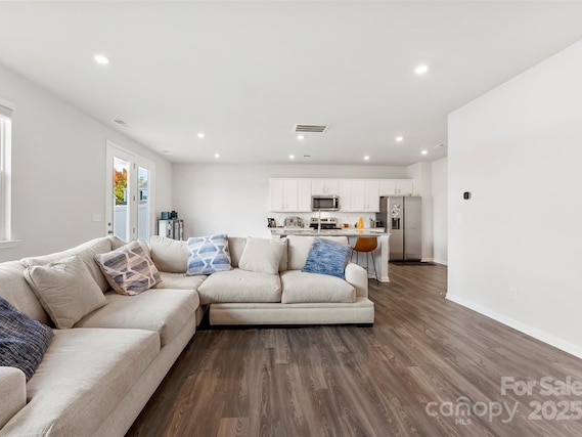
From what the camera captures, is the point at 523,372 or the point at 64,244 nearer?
the point at 523,372

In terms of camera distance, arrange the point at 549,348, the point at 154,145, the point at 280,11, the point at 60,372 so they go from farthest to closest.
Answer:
the point at 154,145 > the point at 549,348 > the point at 280,11 > the point at 60,372

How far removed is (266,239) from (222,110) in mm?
1832

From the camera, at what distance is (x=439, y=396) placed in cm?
175

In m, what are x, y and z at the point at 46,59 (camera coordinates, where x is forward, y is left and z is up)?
(2.27, 2.23, 1.44)

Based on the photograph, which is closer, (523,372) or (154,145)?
(523,372)

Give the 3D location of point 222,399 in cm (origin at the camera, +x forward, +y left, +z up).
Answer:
(164, 44, -115)

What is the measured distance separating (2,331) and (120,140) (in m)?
4.10

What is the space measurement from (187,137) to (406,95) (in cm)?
358

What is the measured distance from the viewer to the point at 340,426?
4.85ft

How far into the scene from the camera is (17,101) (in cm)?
252

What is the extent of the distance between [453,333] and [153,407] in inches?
106

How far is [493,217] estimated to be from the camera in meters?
3.10

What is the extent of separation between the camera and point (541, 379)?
6.50ft

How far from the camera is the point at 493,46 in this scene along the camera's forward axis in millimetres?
2283

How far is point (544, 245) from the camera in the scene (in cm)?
258

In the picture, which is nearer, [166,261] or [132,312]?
[132,312]

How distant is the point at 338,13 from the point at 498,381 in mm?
2847

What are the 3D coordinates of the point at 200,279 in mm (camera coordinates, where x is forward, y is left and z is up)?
(2832, 1000, -676)

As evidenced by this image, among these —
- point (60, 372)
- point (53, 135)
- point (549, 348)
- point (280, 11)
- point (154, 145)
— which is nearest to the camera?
point (60, 372)

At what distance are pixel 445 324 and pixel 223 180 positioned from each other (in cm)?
584

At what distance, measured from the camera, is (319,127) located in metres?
4.18

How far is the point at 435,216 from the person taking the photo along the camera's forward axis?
6760mm
